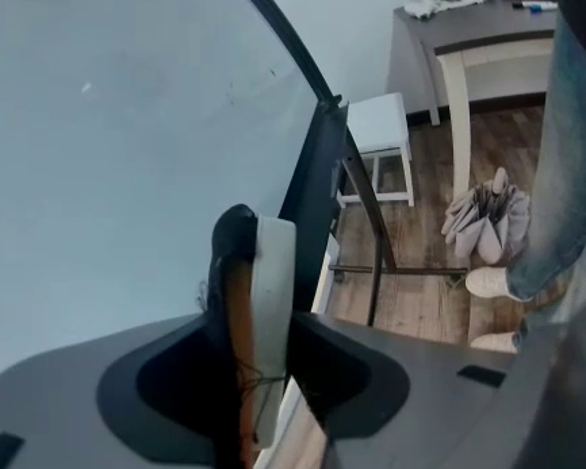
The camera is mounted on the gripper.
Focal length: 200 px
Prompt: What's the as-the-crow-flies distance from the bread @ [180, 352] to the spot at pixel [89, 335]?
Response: no bread visible

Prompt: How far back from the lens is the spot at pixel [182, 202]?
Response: 107 millimeters

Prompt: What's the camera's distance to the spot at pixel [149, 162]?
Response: 89 millimeters

